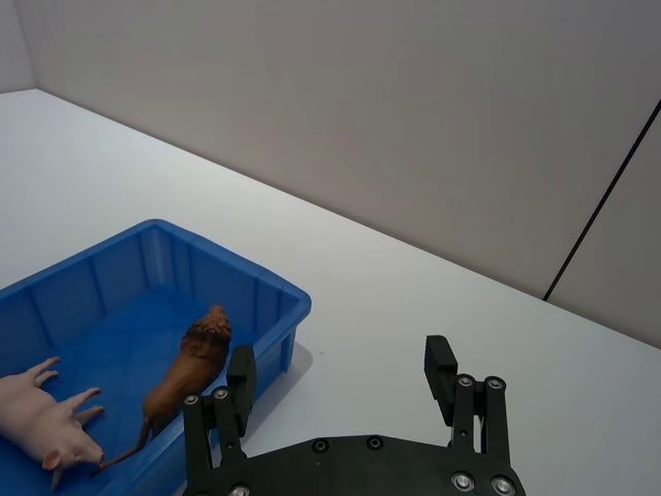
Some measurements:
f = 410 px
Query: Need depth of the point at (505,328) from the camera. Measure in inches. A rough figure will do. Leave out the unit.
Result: 17
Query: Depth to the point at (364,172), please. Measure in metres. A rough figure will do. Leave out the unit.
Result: 0.52
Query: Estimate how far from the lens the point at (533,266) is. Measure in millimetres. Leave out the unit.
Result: 461
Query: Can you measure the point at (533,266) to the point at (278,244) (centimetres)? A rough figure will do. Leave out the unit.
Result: 30
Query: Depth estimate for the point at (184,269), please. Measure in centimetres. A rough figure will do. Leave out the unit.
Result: 37
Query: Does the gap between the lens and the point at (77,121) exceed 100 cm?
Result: No
